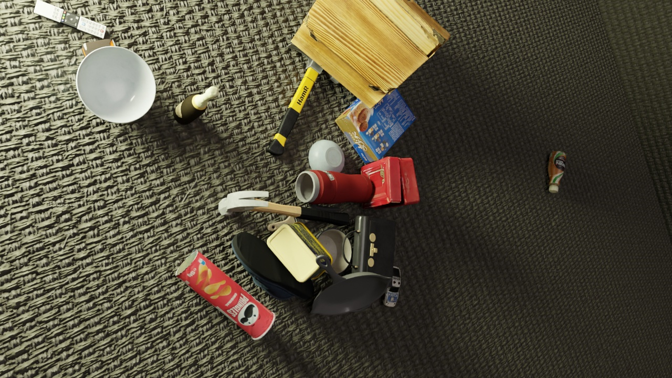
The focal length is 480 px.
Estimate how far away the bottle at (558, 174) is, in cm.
187.7
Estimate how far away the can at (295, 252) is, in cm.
110.6
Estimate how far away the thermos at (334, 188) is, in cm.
123.0
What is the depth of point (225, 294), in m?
1.004
